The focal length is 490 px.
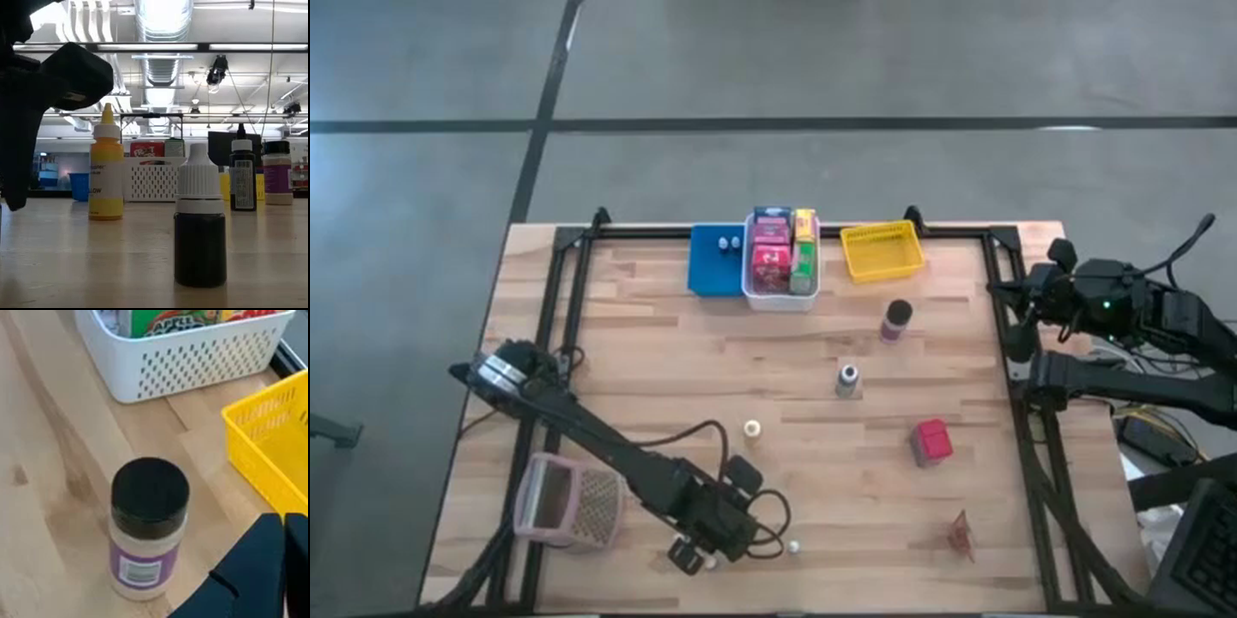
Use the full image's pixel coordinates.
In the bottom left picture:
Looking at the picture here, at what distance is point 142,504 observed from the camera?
0.28 m

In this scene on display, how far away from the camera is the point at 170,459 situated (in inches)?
17.18

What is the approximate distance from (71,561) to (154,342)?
0.591 feet

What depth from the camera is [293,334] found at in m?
1.92

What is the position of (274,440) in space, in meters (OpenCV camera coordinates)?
(0.113, -0.023, 0.454)

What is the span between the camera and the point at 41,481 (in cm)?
41.4

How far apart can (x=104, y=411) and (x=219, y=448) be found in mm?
111

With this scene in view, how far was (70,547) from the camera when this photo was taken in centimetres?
38.1

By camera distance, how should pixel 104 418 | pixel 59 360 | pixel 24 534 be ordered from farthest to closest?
1. pixel 59 360
2. pixel 104 418
3. pixel 24 534

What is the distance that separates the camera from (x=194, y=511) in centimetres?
40.5

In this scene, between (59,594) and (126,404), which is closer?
(59,594)

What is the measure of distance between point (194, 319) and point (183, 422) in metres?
0.10

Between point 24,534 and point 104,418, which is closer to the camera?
point 24,534

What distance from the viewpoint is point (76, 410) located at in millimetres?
463

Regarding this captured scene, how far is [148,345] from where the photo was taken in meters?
0.40

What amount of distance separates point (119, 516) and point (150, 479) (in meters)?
0.03

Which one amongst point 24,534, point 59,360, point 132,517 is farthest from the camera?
point 59,360

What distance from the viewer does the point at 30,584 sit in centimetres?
36.3

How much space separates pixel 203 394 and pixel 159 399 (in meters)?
0.04

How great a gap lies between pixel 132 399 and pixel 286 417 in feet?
0.47

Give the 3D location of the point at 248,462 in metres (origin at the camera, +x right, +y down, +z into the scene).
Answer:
(0.079, -0.001, 0.403)

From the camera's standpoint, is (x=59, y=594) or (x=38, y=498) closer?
(x=59, y=594)

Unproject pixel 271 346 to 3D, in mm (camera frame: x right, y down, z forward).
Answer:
(115, -116, 471)
